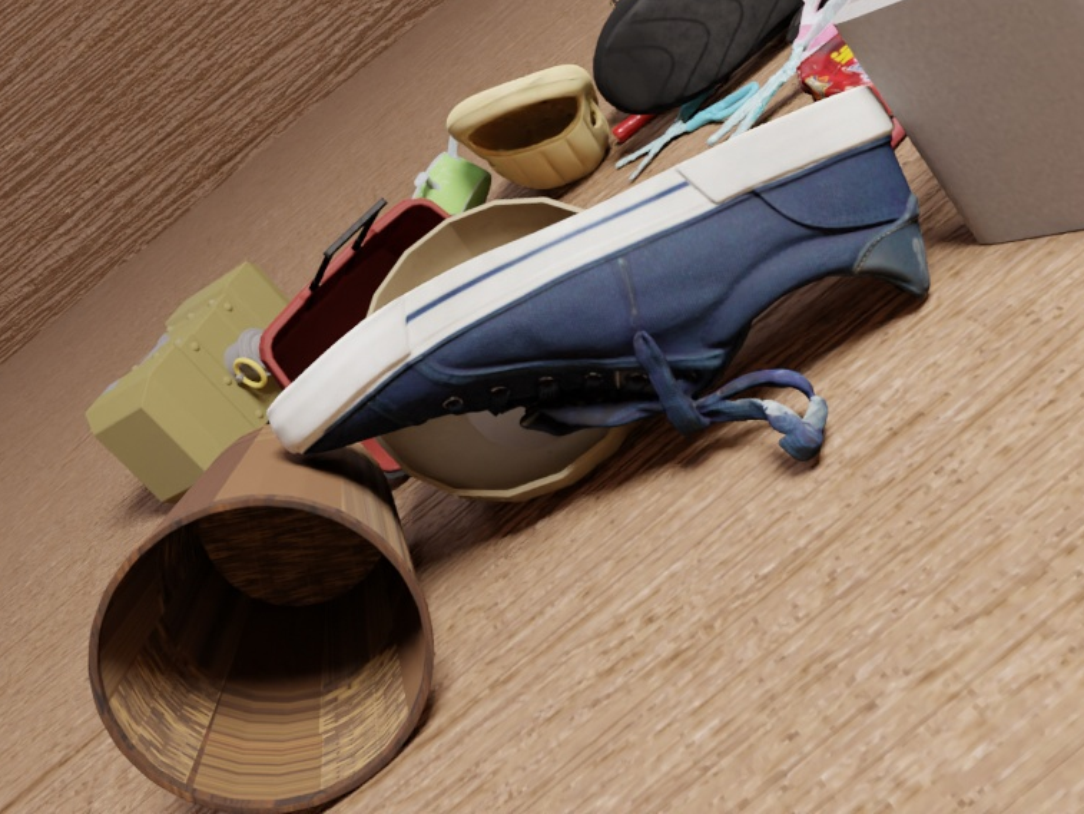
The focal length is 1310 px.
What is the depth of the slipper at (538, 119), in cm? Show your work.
Edge pixels: (450, 136), (595, 83)
Physical size across the line of sight ≈ 12.0 cm
Size in pixels = √((595 − 450)² + (136 − 83)²) = 154 px
Depth = focal length × physical size / size in pixels = 1310 × 12.0 / 154 = 102.1 cm
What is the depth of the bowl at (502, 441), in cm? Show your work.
Edge pixels: (499, 199), (499, 503)
Physical size across the line of sight ≈ 14.8 cm
Size in pixels = 503 − 199 = 304 px
Depth = focal length × physical size / size in pixels = 1310 × 14.8 / 304 = 63.8 cm
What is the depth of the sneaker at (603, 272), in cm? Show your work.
Edge pixels: (290, 451), (903, 167)
Physical size across the line of sight ≈ 28.6 cm
Size in pixels = √((903 − 290)² + (451 − 167)²) = 676 px
Depth = focal length × physical size / size in pixels = 1310 × 28.6 / 676 = 55.4 cm
